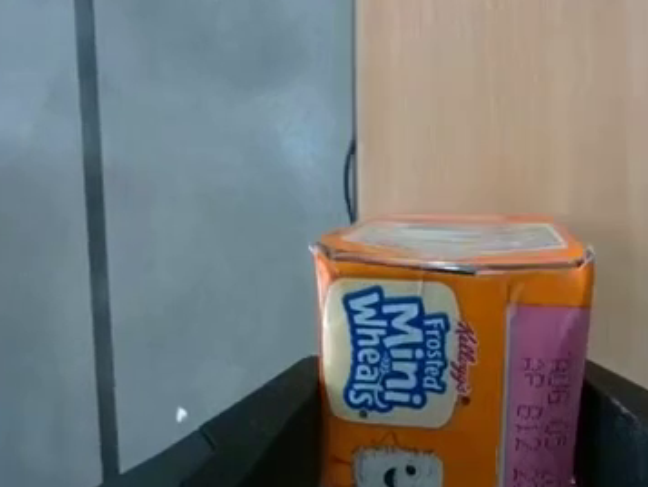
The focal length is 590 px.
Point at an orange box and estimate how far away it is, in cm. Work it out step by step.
Location: (456, 293)
Endpoints: (323, 410), (578, 410)
Size in the image = 578 - 323 = 255 px
True size: about 3.8 cm
Depth = focal length * true size / size in the image = 590 * 3.8 / 255 = 8.8 cm
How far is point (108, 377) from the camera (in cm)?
170.5
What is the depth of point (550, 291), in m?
0.082
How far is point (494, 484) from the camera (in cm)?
8.8
